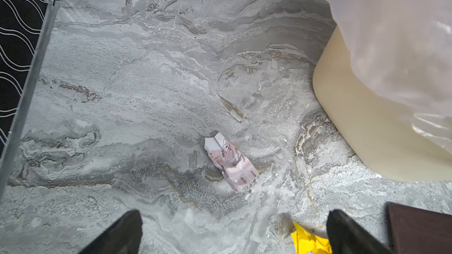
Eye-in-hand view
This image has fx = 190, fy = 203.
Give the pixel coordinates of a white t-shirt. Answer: No white t-shirt in view
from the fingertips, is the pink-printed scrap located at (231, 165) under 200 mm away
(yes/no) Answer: Yes
